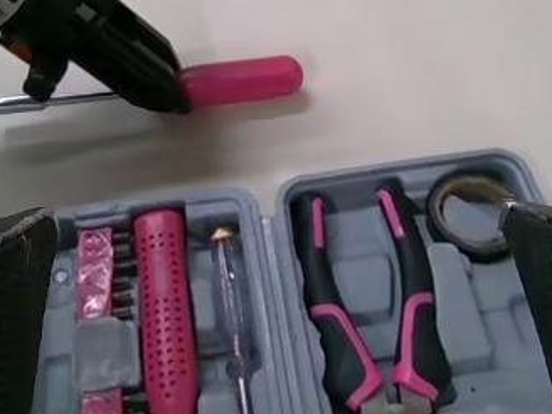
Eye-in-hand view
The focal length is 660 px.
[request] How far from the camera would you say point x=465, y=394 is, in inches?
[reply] 11 in.
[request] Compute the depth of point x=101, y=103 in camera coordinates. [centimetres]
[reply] 37 cm.
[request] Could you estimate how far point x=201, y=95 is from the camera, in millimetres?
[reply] 354 mm.
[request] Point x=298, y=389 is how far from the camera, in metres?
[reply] 0.27 m.
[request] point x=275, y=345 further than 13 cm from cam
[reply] Yes.
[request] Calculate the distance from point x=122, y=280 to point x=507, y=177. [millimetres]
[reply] 187 mm.
